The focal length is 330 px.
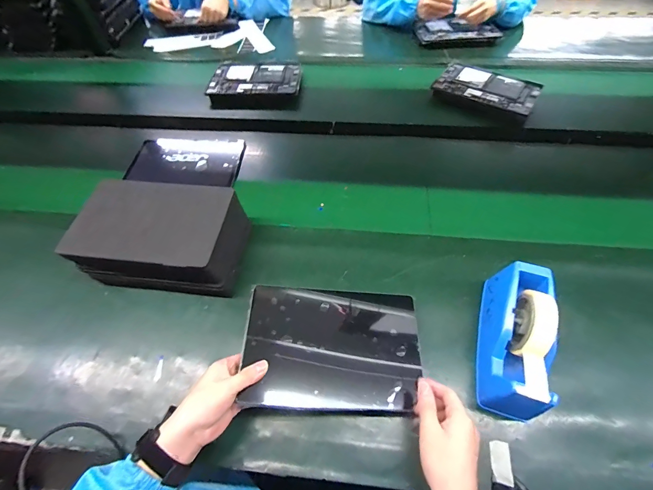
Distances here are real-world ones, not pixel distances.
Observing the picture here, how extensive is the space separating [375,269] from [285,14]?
1145mm

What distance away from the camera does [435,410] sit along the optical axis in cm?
39.9

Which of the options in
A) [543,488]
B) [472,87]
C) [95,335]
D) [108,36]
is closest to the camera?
[543,488]

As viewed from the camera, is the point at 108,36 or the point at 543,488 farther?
the point at 108,36

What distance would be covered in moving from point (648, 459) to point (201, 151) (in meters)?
0.929

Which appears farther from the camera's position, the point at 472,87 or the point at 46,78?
the point at 46,78

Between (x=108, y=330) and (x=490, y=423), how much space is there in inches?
24.16

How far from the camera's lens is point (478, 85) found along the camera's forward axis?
84.9cm

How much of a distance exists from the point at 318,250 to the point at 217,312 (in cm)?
20.3

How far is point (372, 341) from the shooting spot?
485 millimetres

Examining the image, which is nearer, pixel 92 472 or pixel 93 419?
pixel 92 472

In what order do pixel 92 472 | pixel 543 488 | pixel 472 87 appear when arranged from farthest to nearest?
pixel 472 87, pixel 543 488, pixel 92 472

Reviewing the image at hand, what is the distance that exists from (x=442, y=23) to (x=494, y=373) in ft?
3.712

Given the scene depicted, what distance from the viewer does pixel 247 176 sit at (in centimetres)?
77.1

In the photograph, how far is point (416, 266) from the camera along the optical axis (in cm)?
56.9

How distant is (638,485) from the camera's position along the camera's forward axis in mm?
425

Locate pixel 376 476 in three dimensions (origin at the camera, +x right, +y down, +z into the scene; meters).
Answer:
(0.065, 0.298, 0.429)

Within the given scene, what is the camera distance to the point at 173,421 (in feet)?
1.287

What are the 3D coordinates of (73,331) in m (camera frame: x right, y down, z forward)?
(-0.437, 0.149, 0.568)

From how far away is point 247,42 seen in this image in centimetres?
109.1

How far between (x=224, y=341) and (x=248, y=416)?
0.392ft

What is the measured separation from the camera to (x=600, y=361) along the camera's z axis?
1.575 ft

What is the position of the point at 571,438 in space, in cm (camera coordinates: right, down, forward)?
(32.9, 25.8, 44.3)
